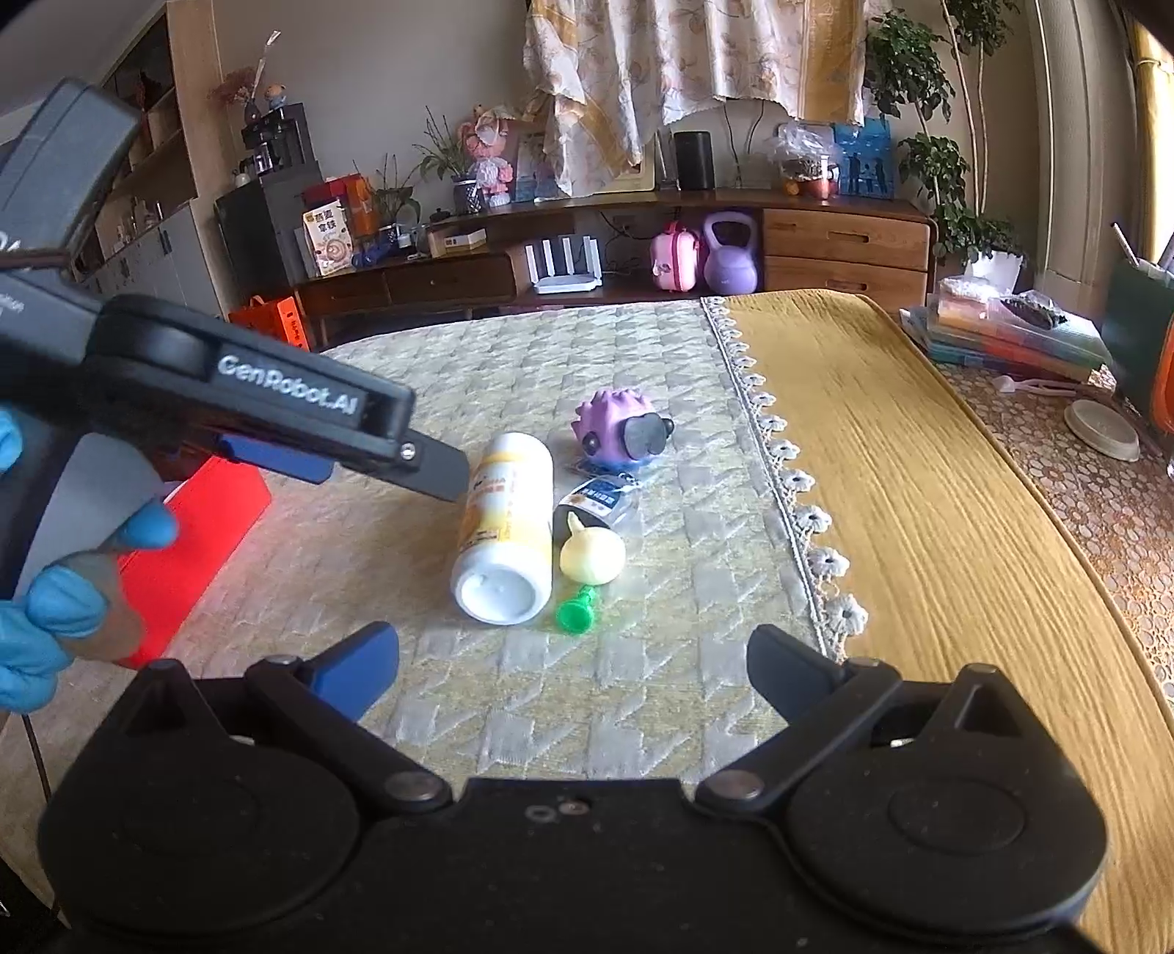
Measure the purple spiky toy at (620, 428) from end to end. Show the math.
True span ≈ 5.2 cm
Endpoints: (594, 394), (646, 461)
Apparent span = √((646 - 594)² + (461 - 394)²) = 85 px
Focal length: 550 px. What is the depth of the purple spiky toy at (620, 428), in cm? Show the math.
Depth = focal length × true span / apparent span = 550 × 5.2 / 85 = 33.6 cm
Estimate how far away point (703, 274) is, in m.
1.610
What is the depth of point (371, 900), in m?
0.038
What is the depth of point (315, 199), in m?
2.034
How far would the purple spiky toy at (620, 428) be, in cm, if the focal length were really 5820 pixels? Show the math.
Depth = focal length × true span / apparent span = 5820 × 5.2 / 85 = 356.0 cm
